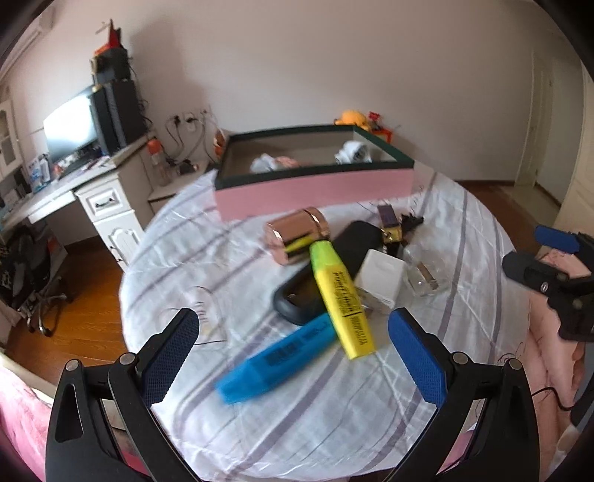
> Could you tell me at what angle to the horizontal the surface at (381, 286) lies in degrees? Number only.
4
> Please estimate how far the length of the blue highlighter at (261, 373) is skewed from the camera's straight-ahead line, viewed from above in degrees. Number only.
54
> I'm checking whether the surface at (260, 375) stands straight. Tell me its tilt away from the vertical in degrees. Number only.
70
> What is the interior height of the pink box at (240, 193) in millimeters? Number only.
50
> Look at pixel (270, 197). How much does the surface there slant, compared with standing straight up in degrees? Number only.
2
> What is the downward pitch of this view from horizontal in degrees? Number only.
41
